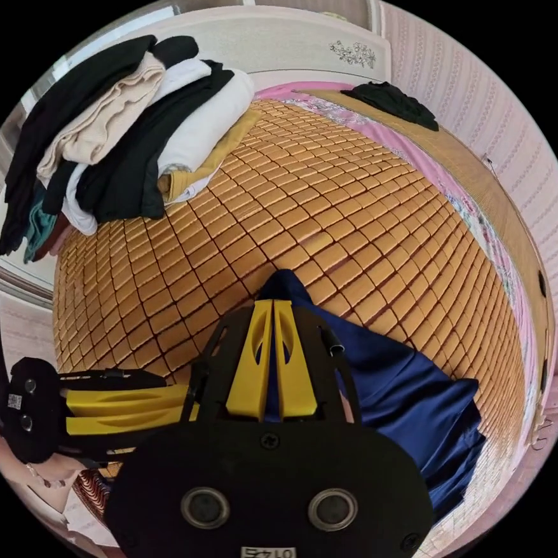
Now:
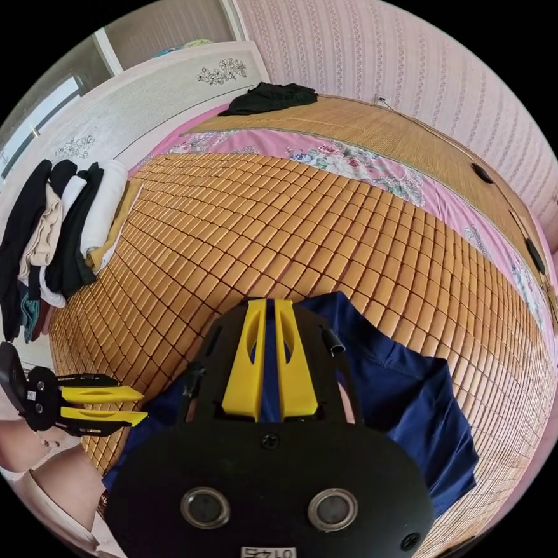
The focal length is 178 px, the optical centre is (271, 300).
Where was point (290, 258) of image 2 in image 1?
[453, 327]
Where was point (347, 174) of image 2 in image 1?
[484, 248]
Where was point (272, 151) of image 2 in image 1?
[427, 175]
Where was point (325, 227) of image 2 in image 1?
[474, 304]
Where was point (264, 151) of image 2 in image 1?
[419, 169]
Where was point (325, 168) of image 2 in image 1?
[471, 230]
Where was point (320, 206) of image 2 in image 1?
[472, 278]
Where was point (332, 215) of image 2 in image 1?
[478, 293]
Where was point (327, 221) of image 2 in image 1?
[475, 298]
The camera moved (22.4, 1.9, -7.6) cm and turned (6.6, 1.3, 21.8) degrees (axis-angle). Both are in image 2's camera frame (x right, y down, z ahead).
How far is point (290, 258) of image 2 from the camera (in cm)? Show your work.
Same point in image 1: (453, 327)
Lens distortion: too large to triangulate
Estimated depth ≈ 25.0 cm
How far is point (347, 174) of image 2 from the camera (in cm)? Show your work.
Same point in image 1: (484, 248)
Lens distortion: too large to triangulate
Estimated depth ≈ 30.5 cm
